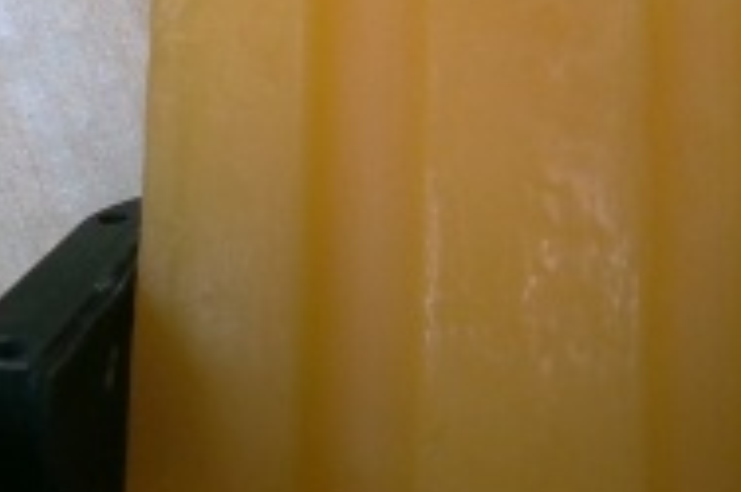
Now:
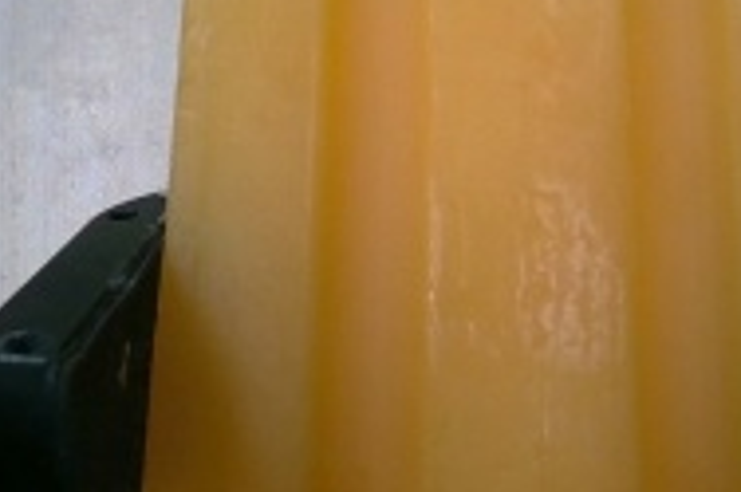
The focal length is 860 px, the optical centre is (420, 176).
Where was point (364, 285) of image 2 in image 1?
moved
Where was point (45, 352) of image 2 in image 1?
on the gripper
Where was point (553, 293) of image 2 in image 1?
moved
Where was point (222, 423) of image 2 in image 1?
moved
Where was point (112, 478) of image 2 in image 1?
on the gripper
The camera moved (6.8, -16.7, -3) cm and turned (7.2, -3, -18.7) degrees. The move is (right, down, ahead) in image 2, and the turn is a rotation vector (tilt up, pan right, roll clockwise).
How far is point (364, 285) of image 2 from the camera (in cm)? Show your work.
In image 1: it moved, so can't triangulate
Depth ≈ 7.4 cm
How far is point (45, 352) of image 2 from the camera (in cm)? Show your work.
In image 1: it moves with the camera, so can't triangulate
Depth ≈ 6.2 cm
